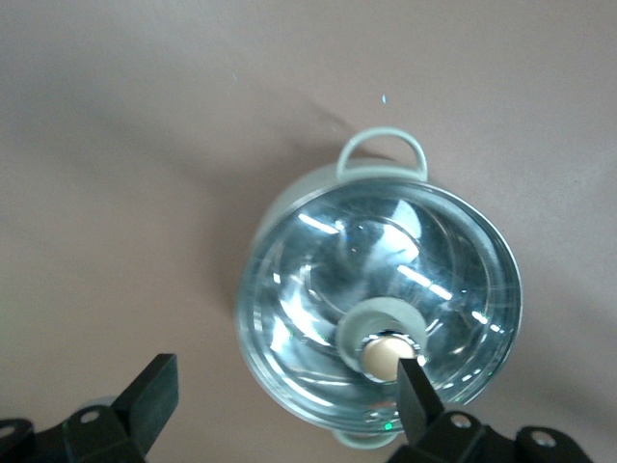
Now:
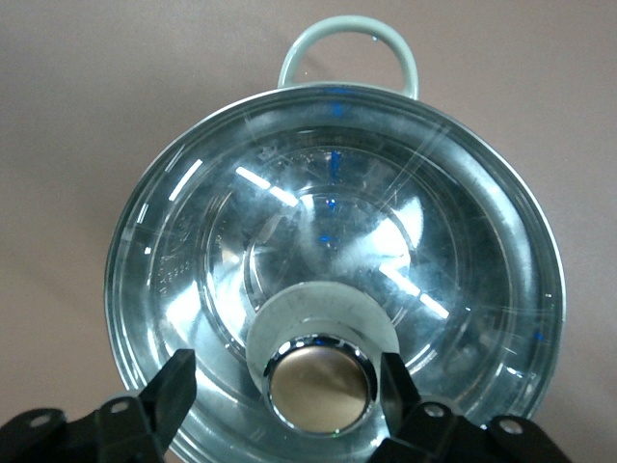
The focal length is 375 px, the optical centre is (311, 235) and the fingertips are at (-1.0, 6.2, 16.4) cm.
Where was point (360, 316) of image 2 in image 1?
[404, 316]
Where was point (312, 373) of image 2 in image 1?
[385, 351]
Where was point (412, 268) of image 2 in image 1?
[421, 268]
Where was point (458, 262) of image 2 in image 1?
[452, 259]
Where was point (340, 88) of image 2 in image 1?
[379, 178]
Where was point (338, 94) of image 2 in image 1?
[378, 180]
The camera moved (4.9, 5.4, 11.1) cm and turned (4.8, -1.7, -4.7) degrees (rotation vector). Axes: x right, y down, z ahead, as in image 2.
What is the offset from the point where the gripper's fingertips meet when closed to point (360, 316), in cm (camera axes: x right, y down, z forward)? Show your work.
Same point in image 1: (404, 316)
Lens distortion: small
With the camera's turn undone = (404, 316) rotated by (-4.8, 1.7, 4.7) degrees = (410, 358)
Disparity in x = 410 − 360 = 50 px
Pixels from centre = 410 − 311 = 99 px
Depth = (focal length × move right − pixels from centre × move ahead) / disparity = (375 × 4.9 − 99 × 11.1) / 50 = (1837.5 − 1098.9) / 50 = 738.6 / 50 = 14.8 cm
Right of the camera = (x − centre x) × depth / focal length = (360 − 311) × 14.8 / 375 = 1.9 cm
Down from the camera = (y − centre y) × depth / focal length = (316 − 235) × 14.8 / 375 = 3.2 cm
From the fingertips = (right, down, depth) − fingertips = (1.9, 3.2, 14.8) − (-1.0, 6.2, 16.4) = (2.9, -3.0, -1.6) cm
Between the fingers? no
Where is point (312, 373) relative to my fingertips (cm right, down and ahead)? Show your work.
Same point in image 1: (385, 351)
Lens distortion: small
With the camera's turn undone = (385, 351) rotated by (-4.8, 1.7, 4.7) degrees = (388, 394)
Disparity in x = 388 − 312 = 76 px
Pixels from centre = 388 − 311 = 77 px
Depth = (focal length × move right − pixels from centre × move ahead) / disparity = (375 × 4.9 − 77 × 11.1) / 76 = (1837.5 − 854.7) / 76 = 982.8 / 76 = 12.9 cm
Right of the camera = (x − centre x) × depth / focal length = (312 − 311) × 12.9 / 375 = 0.0 cm
Down from the camera = (y − centre y) × depth / focal length = (373 − 235) × 12.9 / 375 = 4.7 cm
From the fingertips = (right, down, depth) − fingertips = (0.0, 4.7, 12.9) − (-1.0, 6.2, 16.4) = (1.0, -1.5, -3.5) cm
Between the fingers? maybe
